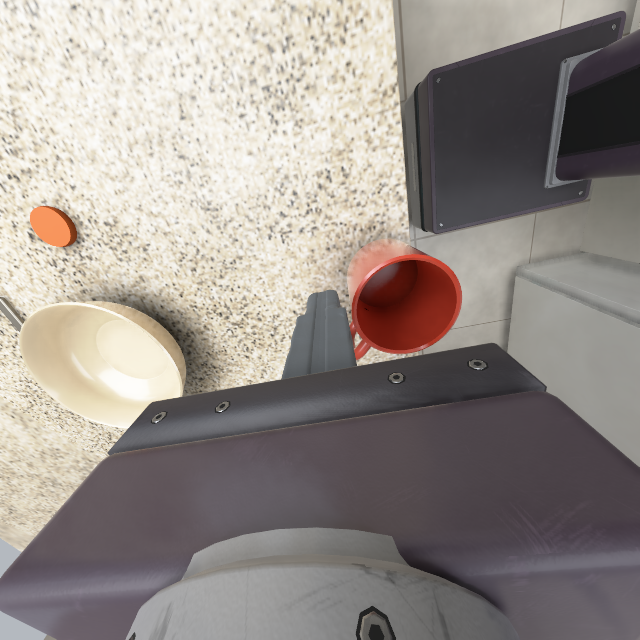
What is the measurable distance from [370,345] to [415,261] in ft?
0.387

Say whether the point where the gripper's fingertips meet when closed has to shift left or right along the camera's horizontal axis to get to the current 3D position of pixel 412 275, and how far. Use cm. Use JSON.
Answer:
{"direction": "right", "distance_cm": 9.8}

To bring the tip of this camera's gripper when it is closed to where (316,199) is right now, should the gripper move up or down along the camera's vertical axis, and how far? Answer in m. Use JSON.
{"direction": "up", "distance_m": 0.111}

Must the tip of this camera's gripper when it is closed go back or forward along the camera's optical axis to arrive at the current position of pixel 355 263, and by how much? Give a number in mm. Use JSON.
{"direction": "forward", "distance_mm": 58}

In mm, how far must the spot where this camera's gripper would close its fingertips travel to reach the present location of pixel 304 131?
168

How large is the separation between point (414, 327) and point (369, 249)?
8.6 cm

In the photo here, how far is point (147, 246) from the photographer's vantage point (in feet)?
0.911

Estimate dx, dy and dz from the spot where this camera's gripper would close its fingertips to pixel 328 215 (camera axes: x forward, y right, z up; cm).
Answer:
(7.2, 0.5, 9.8)

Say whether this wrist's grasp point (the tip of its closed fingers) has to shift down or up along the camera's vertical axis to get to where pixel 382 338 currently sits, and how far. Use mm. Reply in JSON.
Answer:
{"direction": "down", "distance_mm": 27}

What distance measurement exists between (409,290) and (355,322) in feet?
0.375

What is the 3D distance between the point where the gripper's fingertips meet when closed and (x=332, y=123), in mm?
171

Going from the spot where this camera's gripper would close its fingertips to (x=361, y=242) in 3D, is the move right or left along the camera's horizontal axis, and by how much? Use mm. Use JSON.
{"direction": "right", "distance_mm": 41}

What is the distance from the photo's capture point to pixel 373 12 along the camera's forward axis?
192mm

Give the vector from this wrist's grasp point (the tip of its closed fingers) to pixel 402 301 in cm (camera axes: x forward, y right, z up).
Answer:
(10.2, 9.1, 1.1)

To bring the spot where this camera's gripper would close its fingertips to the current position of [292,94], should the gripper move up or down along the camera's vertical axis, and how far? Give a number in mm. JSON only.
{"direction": "up", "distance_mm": 185}

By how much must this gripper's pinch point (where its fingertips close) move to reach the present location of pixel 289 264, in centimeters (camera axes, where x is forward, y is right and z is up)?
(9.6, -3.9, 5.2)

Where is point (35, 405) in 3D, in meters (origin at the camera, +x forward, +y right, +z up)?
(0.394, -0.450, -0.135)

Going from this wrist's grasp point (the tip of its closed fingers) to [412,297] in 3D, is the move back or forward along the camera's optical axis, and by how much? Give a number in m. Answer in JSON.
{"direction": "forward", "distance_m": 0.090}

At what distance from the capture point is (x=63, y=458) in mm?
452

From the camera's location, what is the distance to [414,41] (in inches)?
29.71
